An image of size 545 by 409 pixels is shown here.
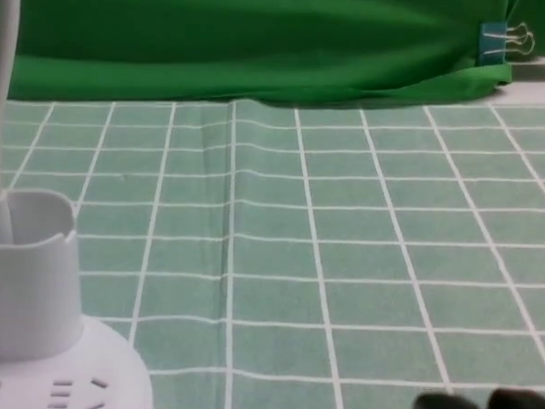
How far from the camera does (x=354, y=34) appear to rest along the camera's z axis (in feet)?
2.18

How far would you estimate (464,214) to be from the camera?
0.51 meters

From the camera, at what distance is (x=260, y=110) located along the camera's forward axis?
2.086 feet

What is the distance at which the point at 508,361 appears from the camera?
39.6 centimetres

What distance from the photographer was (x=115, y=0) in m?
0.64

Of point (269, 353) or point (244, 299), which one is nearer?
point (269, 353)

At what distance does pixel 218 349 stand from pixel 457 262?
152 mm

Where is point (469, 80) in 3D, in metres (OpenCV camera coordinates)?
(0.148, -0.094, 0.659)

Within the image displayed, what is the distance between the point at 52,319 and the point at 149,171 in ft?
0.74

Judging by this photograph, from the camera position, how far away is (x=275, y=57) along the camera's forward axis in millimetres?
667

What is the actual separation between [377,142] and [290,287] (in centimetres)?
18.7

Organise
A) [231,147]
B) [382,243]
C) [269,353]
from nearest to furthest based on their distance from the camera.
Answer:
[269,353] → [382,243] → [231,147]

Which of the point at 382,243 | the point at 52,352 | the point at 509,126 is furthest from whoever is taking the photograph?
the point at 509,126

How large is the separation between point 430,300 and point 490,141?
0.20 metres

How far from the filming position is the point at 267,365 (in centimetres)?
38.3

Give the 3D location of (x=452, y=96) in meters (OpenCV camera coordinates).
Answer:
(0.136, -0.082, 0.661)

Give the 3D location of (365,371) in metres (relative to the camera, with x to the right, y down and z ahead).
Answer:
(0.042, 0.076, 0.385)

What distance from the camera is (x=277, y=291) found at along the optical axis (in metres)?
0.43

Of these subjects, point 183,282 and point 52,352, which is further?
point 183,282

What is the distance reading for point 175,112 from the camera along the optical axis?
627 millimetres

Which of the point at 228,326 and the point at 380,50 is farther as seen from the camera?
the point at 380,50

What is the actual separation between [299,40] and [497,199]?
0.713ft

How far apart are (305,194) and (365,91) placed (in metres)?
0.16
